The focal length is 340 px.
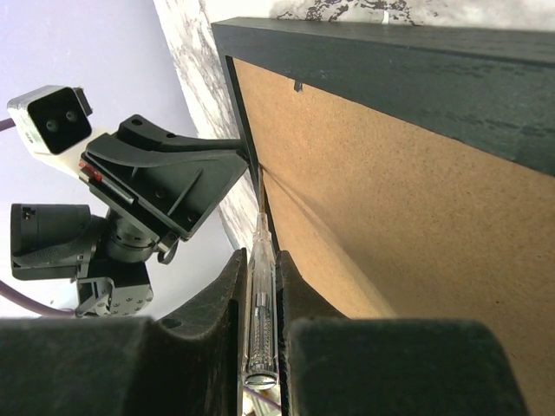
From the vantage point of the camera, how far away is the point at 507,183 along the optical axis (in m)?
0.059

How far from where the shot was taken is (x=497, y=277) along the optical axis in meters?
0.070

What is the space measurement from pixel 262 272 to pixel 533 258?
8.3cm

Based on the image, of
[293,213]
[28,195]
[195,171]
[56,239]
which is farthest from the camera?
[28,195]

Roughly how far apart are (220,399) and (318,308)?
1.16 inches

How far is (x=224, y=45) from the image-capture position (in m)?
0.174

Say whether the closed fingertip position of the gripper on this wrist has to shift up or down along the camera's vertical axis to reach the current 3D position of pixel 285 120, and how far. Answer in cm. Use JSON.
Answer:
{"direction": "up", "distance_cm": 5.9}

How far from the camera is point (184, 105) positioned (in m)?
0.633

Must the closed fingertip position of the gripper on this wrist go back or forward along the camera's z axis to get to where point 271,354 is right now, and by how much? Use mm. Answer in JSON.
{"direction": "back", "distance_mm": 53}

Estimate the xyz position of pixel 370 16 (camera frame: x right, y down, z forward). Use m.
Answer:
(0.024, -0.052, 0.090)

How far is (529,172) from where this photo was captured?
0.055 m

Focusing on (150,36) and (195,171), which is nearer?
(195,171)

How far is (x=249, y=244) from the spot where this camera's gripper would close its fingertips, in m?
0.375

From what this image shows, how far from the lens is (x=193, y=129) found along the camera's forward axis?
0.666m

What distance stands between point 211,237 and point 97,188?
23.98 inches

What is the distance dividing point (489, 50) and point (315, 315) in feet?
0.198

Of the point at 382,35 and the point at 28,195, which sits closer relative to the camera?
the point at 382,35

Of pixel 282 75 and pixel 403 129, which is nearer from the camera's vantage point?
pixel 403 129

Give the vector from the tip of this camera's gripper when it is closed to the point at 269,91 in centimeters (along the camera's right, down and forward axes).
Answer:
(0.1, -7.3, 0.2)

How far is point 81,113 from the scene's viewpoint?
0.269 m

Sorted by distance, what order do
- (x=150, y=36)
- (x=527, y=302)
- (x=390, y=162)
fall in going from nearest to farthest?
(x=527, y=302)
(x=390, y=162)
(x=150, y=36)

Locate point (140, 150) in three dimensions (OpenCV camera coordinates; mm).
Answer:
(-98, -42, 236)

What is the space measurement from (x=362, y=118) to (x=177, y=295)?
91.2cm

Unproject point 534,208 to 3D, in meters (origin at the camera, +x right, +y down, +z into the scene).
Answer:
(0.043, 0.000, 0.056)

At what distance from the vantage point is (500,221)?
6.4 cm

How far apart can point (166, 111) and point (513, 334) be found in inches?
25.51

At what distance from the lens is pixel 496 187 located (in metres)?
0.062
